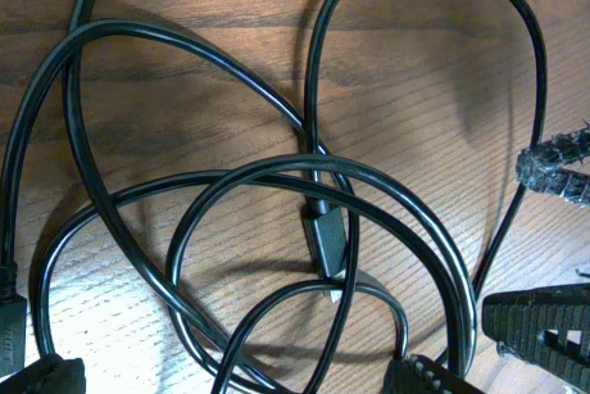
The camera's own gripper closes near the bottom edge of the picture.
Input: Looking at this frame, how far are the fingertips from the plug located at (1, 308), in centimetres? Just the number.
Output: 6.3
